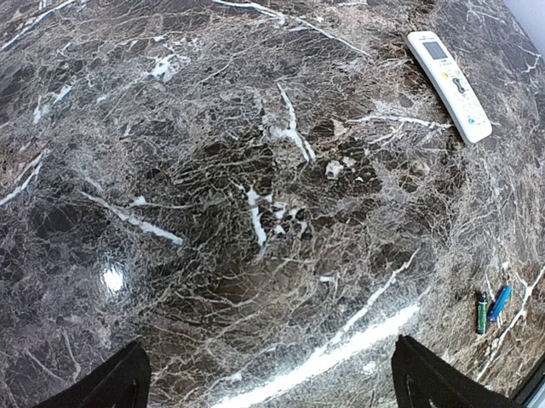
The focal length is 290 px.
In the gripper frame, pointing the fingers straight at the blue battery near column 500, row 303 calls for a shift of 24 cm right and 9 cm down.
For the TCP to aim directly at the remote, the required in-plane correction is 18 cm right and 11 cm up.
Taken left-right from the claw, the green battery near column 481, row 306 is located 20 cm right.
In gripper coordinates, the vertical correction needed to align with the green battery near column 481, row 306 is 9 cm down.
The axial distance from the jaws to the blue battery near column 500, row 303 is 10 cm.
